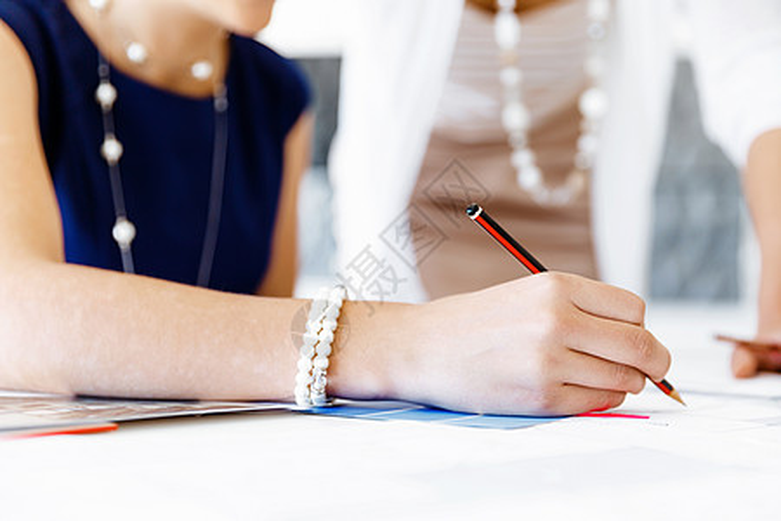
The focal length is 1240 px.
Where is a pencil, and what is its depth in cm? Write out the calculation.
Location: (537, 268)
Edge pixels: (469, 205), (684, 403)
Size in pixels = sqrt((684 - 469)**2 + (403 - 205)**2) = 292 px
Real size ~ 14.9 cm
Distance from the camera = focal length * real size / size in pixels = 1240 * 14.9 / 292 = 63.3 cm
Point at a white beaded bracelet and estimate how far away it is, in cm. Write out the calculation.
Location: (318, 348)
Edge pixels: (306, 407), (332, 289)
Size in pixels = sqrt((332 - 306)**2 + (407 - 289)**2) = 121 px
Real size ~ 6.2 cm
Distance from the camera = focal length * real size / size in pixels = 1240 * 6.2 / 121 = 63.5 cm
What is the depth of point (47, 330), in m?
0.66
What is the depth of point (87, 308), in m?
0.66
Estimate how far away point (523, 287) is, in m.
0.62
